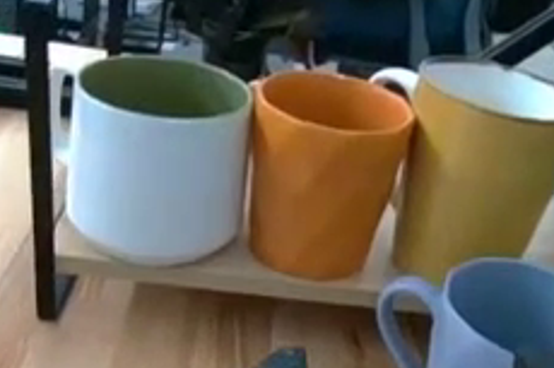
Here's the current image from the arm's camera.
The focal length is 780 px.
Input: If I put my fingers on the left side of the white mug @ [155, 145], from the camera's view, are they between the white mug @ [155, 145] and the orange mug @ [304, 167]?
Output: No.
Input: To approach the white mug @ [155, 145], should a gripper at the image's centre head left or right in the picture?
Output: Left.
